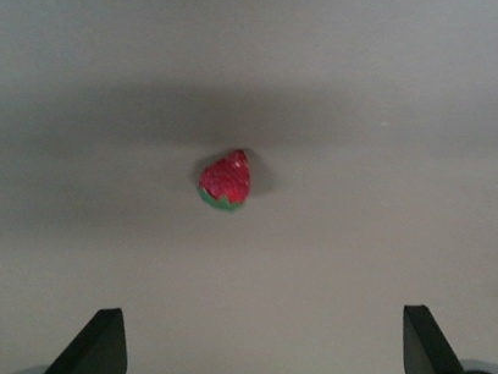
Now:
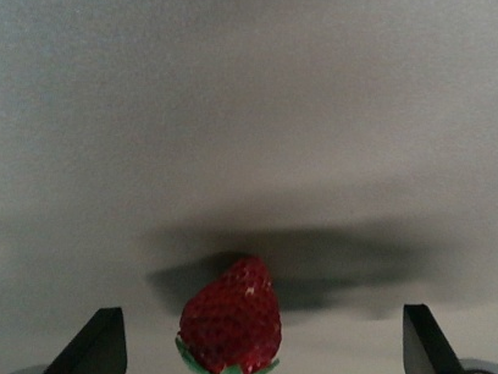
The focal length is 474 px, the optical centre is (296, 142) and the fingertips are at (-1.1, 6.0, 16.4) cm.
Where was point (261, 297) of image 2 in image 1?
[245, 168]
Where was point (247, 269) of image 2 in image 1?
[240, 154]
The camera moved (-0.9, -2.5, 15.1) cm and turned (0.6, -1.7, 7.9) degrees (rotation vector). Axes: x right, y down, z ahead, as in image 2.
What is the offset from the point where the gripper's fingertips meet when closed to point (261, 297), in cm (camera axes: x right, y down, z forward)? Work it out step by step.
In image 1: (245, 168)
Lens distortion: small
With the camera's turn undone = (245, 168) rotated by (-0.6, 1.7, -7.9) degrees = (263, 179)
Parallax in y = 179 - 297 = -118 px
Pixels from centre = 179 - 142 = 37 px
Depth = (focal length · move down - pixels from centre · move ahead) / parallax = (474 · (-2.5) - 37 · 15.1) / (-118) = (-1185 - 558.7) / (-118) = -1743.7 / (-118) = 14.8 cm
Right of the camera = (x - centre x) · depth / focal length = (261 - 296) · 14.8 / 474 = -1.1 cm
Down from the camera = (y - centre y) · depth / focal length = (297 - 142) · 14.8 / 474 = 4.8 cm
From the fingertips = (right, down, depth) - fingertips = (-1.1, 4.8, 14.8) - (-1.1, 6.0, 16.4) = (0.0, -1.2, -1.6) cm
Would the fingertips close on that exact spot? maybe
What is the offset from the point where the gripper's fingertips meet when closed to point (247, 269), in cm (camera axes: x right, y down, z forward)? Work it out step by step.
In image 1: (240, 154)
Lens distortion: small
With the camera's turn undone = (240, 154) rotated by (-0.6, 1.7, -7.9) degrees = (257, 166)
Parallax in y = 166 - 269 = -103 px
Pixels from centre = 166 - 142 = 24 px
Depth = (focal length · move down - pixels from centre · move ahead) / parallax = (474 · (-2.5) - 24 · 15.1) / (-103) = (-1185 - 362.4) / (-103) = -1547.4 / (-103) = 15.0 cm
Right of the camera = (x - centre x) · depth / focal length = (247 - 296) · 15.0 / 474 = -1.6 cm
Down from the camera = (y - centre y) · depth / focal length = (269 - 142) · 15.0 / 474 = 4.0 cm
From the fingertips = (right, down, depth) - fingertips = (-1.6, 4.0, 15.0) - (-1.1, 6.0, 16.4) = (-0.5, -2.0, -1.4) cm
Would the fingertips close on that exact spot? no
